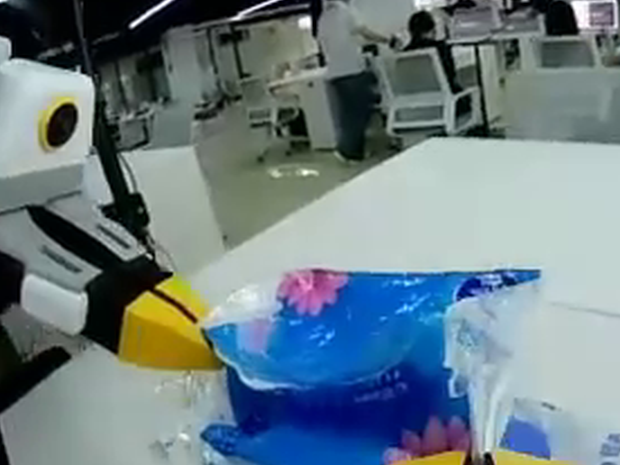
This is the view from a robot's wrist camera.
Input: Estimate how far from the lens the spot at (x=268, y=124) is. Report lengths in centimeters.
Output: I'd estimate 517.0 centimeters.
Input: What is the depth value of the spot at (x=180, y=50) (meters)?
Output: I'd say 5.582 meters.
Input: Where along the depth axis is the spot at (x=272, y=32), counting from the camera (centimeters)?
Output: 567.3 centimeters.
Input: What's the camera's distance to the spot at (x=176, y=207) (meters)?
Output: About 2.236 meters from the camera.
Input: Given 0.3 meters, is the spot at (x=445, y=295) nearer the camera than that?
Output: yes
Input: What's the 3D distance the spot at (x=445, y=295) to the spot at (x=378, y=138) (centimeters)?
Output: Close to 403.2 centimeters.
